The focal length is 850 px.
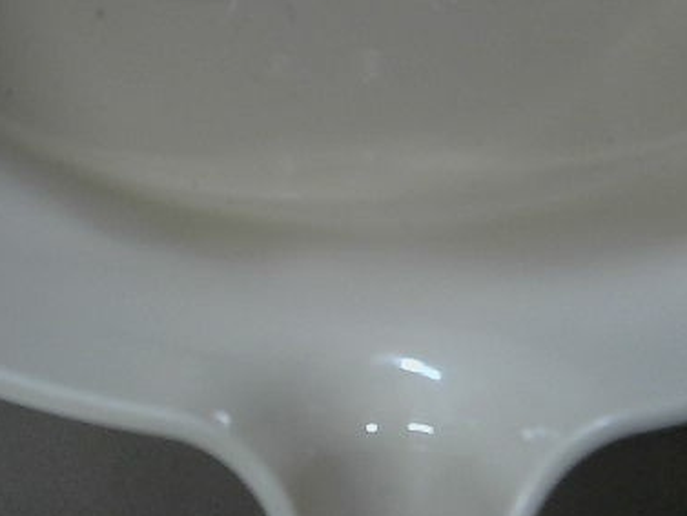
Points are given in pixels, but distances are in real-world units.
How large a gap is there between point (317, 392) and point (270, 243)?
1.22 inches

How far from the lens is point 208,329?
0.159 meters

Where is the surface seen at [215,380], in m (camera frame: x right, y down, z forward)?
(-0.023, 0.022, 0.154)

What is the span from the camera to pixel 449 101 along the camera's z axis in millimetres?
158

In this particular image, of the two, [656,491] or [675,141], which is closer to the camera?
[675,141]

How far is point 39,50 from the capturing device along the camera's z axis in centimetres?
15.3

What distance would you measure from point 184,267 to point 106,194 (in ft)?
0.067

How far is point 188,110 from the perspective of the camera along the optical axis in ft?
0.513

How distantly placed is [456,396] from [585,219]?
0.043 metres

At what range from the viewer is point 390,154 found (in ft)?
0.529

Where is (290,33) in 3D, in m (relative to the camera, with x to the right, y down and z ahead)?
(-0.009, -0.040, 0.152)

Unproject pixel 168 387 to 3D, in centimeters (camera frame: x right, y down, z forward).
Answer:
(-3.2, 2.4, 15.2)

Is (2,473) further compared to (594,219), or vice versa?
(2,473)

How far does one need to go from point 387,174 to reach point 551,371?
1.92 inches

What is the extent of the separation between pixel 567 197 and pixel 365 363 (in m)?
0.051

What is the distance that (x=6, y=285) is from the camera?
156 mm

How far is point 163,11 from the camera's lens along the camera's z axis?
150 millimetres

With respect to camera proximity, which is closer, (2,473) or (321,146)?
(321,146)

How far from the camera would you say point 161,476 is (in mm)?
191

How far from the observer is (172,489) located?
193 mm
